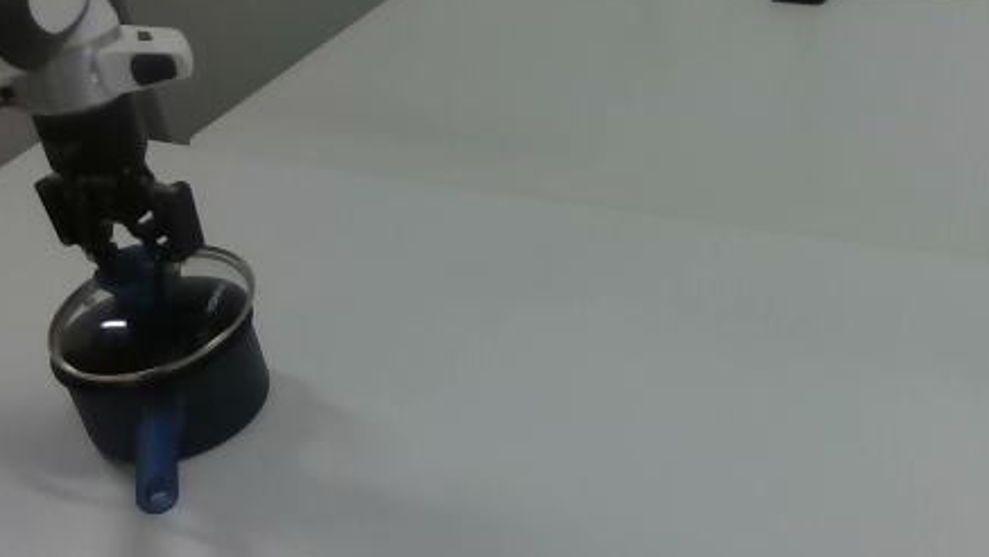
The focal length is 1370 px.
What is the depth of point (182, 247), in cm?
109.1
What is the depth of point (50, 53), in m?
0.929
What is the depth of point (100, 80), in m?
1.018
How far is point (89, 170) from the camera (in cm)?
104.7
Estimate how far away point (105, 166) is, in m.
1.049
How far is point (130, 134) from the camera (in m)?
1.056
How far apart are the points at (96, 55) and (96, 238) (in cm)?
17.5
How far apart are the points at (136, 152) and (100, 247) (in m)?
0.112
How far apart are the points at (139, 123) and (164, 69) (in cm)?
5.7
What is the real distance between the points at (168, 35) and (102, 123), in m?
0.087
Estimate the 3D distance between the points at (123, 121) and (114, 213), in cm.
8.0
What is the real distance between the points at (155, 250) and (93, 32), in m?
0.181
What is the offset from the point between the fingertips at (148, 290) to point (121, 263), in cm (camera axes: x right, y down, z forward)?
-2.5, -2.3, 0.8
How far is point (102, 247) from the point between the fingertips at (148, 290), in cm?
5.0
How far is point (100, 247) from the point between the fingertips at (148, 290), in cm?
5.1
